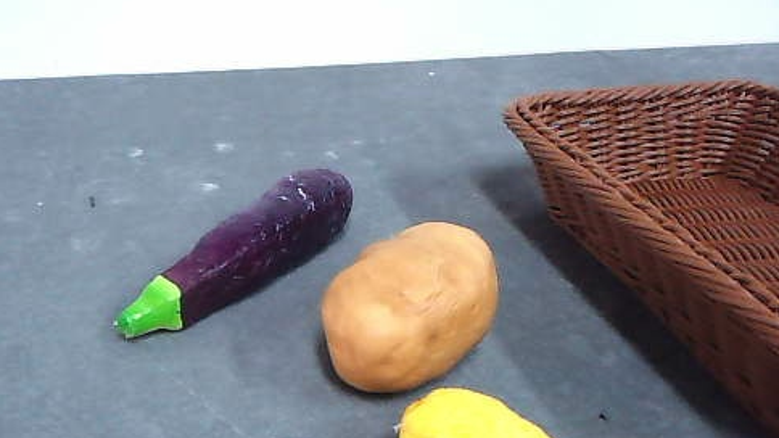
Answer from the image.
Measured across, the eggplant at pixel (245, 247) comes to 1.5 inches.
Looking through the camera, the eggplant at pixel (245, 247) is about 14.4 inches away.
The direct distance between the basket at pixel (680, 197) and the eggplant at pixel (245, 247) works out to 11.2 inches.
